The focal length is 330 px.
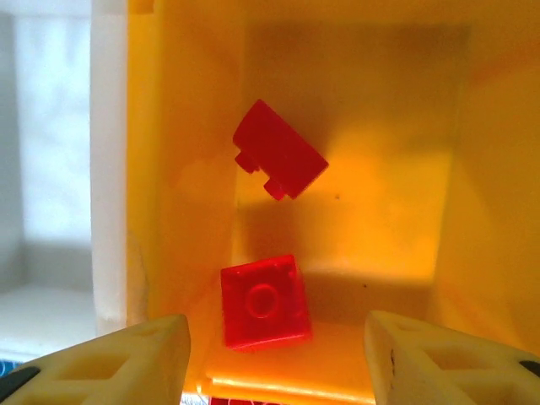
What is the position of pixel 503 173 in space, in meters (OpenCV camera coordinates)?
(0.078, -0.010, 0.110)

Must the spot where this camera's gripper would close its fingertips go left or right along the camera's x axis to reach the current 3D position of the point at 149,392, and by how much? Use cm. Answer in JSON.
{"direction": "left", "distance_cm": 2.6}

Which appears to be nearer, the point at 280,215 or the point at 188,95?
the point at 188,95

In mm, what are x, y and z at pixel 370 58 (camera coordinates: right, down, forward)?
(43, -63, 144)

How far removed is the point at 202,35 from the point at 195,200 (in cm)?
5.7

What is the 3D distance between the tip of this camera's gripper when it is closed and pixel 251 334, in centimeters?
3.4

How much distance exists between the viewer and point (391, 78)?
0.471ft

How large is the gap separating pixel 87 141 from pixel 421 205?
0.17 m

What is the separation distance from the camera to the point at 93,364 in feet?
0.23

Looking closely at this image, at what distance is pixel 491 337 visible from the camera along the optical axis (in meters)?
0.11

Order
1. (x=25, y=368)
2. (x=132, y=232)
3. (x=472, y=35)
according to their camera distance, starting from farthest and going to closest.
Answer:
1. (x=472, y=35)
2. (x=132, y=232)
3. (x=25, y=368)

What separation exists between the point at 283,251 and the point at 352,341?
52mm

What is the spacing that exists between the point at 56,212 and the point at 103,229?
0.376ft

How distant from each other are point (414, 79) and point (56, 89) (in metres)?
0.17

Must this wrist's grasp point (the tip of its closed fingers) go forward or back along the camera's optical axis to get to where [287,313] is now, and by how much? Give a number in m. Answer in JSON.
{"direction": "forward", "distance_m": 0.030}

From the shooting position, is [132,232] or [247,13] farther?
[247,13]

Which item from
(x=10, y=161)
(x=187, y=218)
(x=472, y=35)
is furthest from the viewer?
(x=10, y=161)

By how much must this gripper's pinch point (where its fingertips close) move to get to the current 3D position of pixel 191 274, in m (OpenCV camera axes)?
(-0.030, -0.009, 0.026)

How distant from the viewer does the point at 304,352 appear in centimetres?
14.1

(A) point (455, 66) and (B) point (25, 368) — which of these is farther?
(A) point (455, 66)

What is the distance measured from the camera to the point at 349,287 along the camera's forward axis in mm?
160

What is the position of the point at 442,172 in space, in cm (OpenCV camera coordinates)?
(7.6, -1.3, 14.6)

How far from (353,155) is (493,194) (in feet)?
0.19

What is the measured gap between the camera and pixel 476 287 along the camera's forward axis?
0.12 m

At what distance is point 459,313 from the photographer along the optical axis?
0.13 metres

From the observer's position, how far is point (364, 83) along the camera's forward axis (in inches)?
5.72

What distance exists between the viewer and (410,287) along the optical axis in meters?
0.16
